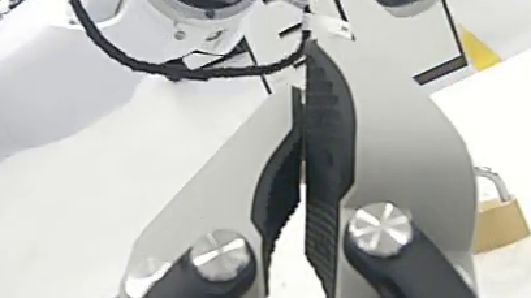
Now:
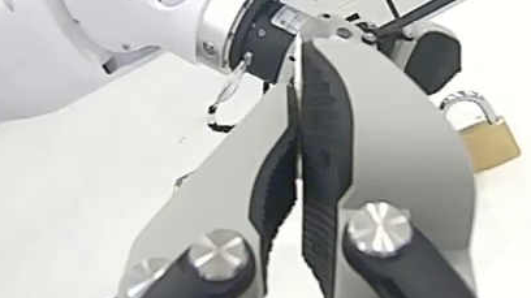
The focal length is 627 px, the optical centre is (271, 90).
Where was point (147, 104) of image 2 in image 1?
[114, 162]
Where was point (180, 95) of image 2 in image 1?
[149, 155]
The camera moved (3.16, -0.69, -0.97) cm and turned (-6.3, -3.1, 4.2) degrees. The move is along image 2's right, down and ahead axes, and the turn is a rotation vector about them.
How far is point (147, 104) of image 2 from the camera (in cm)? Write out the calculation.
In image 1: (114, 162)
Lens distortion: small
With the camera's turn undone = (114, 162) rotated by (6.3, 3.1, -4.2) degrees = (154, 102)
Shift in x = 154 - 147 = 7 px, too small to triangulate
Depth ≈ 321.4 cm
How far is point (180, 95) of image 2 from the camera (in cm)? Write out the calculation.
In image 1: (149, 155)
Lens distortion: small
With the camera's turn undone = (149, 155) rotated by (6.3, 3.1, -4.2) degrees = (187, 93)
Shift in x = 187 - 180 = 7 px, too small to triangulate
Depth ≈ 309.3 cm
